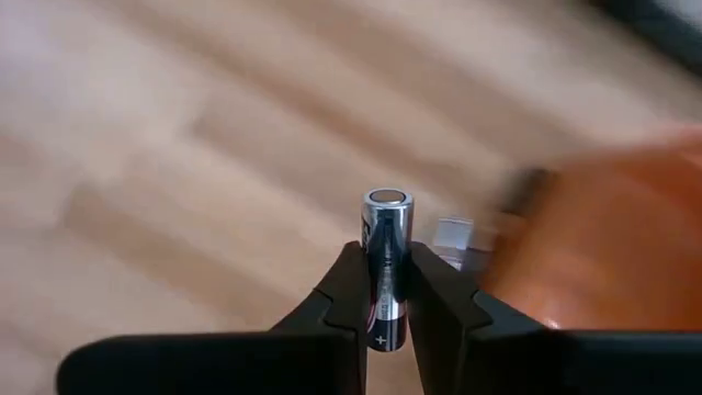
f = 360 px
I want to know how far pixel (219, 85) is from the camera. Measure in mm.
~210 mm
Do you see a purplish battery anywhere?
nope
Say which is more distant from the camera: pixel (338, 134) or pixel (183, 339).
pixel (338, 134)
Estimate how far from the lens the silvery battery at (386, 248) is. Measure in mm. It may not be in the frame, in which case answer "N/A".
~93 mm
